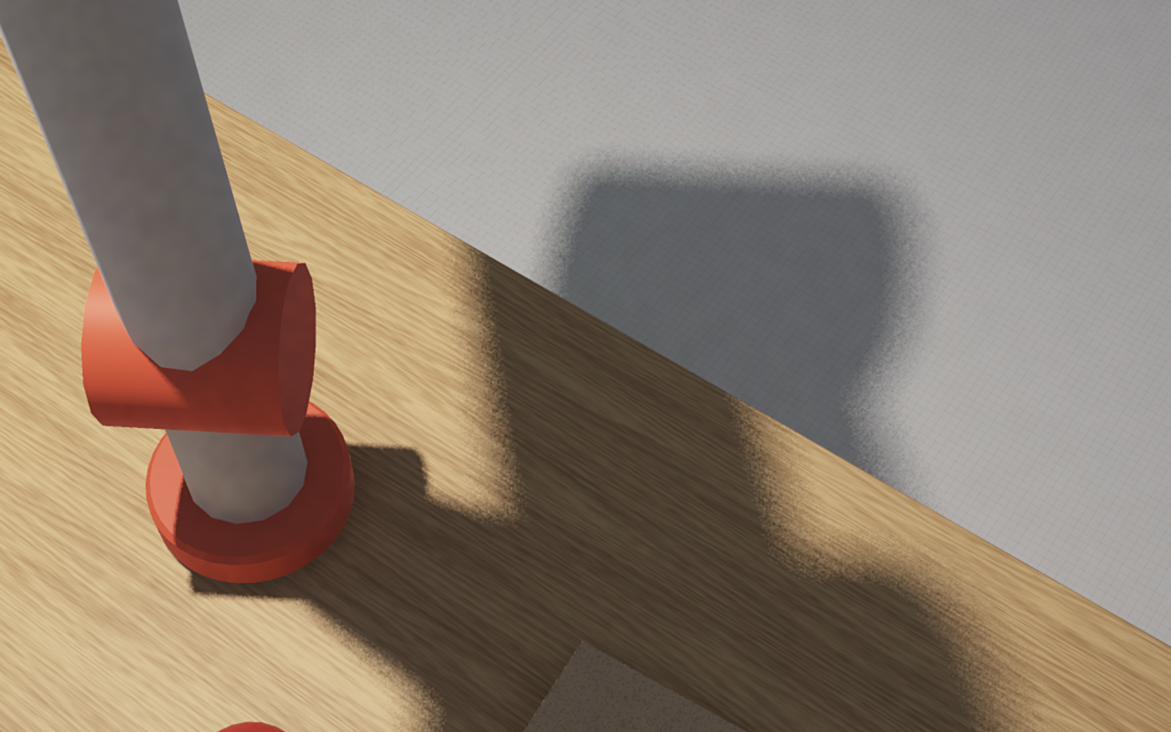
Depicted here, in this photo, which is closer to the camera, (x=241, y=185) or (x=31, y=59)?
(x=31, y=59)

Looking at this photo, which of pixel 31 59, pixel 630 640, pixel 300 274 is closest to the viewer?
pixel 31 59

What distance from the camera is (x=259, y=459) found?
108.0 centimetres

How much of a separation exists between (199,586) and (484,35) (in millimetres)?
1349

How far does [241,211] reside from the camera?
133.2 centimetres

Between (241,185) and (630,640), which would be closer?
(630,640)

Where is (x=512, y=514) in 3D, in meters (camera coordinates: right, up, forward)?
(-0.051, -0.105, 1.178)

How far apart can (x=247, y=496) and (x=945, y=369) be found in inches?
44.61

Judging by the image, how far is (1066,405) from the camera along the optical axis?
1.99 metres

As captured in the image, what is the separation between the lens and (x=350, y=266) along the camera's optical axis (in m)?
1.30

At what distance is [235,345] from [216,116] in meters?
0.47

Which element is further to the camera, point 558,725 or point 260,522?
point 260,522

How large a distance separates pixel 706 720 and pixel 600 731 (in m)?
0.07

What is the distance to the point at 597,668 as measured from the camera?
108.8 centimetres

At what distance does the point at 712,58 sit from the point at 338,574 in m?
1.34

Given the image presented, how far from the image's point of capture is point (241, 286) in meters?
0.96

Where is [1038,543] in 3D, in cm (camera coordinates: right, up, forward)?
(51.4, -20.1, 189.1)

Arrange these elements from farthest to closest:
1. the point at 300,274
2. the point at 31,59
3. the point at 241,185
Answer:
the point at 241,185, the point at 300,274, the point at 31,59

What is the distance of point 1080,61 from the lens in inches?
90.92

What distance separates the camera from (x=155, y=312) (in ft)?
3.05

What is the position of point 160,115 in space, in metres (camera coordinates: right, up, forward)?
(-0.207, 0.122, 0.811)

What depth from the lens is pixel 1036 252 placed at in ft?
6.97

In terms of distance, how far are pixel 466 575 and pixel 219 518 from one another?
0.17m
